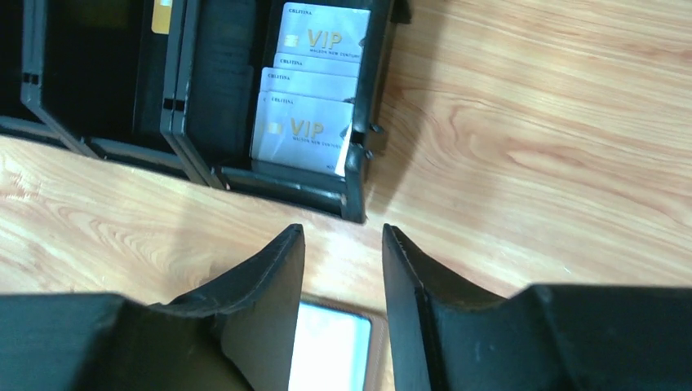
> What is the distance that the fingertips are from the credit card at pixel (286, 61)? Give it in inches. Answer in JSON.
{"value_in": 6.8}
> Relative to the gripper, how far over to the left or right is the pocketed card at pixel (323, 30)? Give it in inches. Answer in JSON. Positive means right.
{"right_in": -0.3}
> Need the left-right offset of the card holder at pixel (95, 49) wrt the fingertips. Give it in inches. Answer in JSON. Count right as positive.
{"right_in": -7.4}
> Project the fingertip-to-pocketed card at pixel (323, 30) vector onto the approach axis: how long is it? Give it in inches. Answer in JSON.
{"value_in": 7.0}
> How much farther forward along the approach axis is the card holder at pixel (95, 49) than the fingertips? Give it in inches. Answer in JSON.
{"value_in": 7.0}
